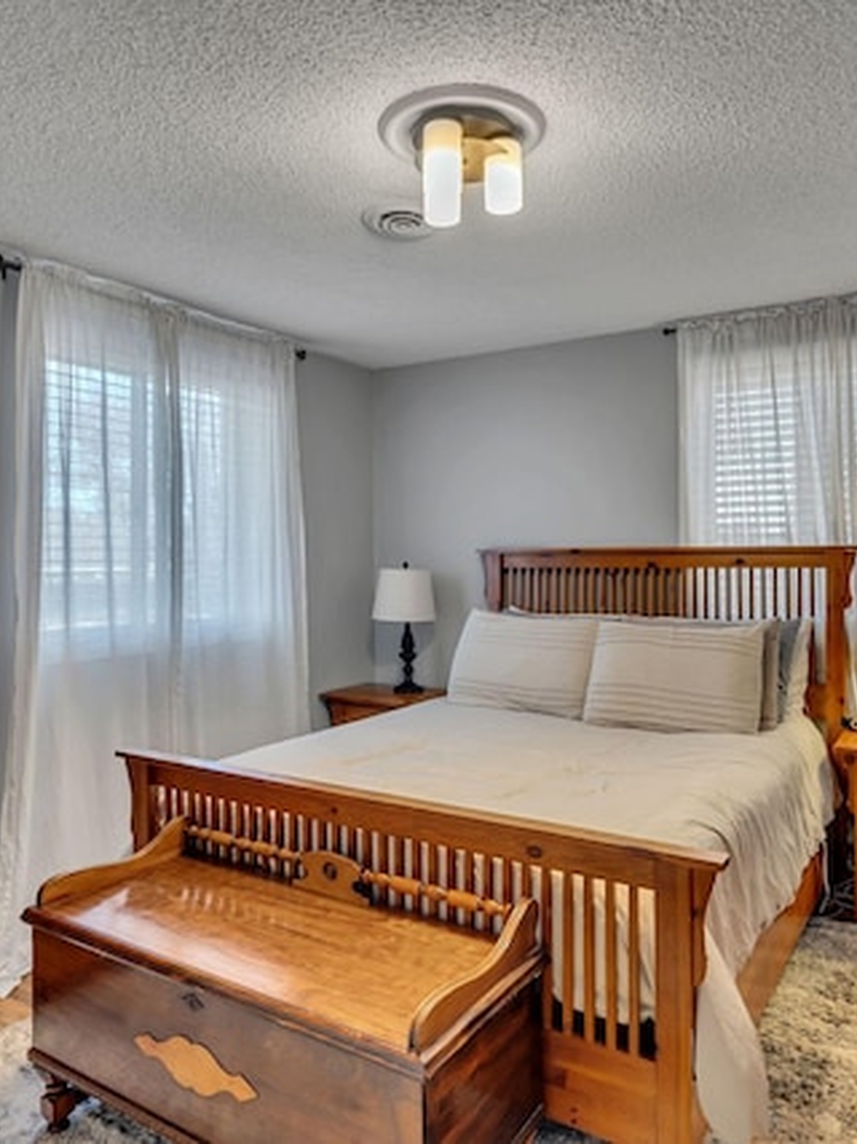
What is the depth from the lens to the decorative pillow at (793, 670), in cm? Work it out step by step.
Edge pixels: (797, 618), (791, 716)
Physical size across the view ≈ 36.4 cm
Size in pixels = sqrt((797 - 791)^2 + (716 - 618)^2) = 98 px
Focal length ≈ 830 px
Distance = focal length * physical size / size in pixels = 830 * 36.4 / 98 = 308.3 cm
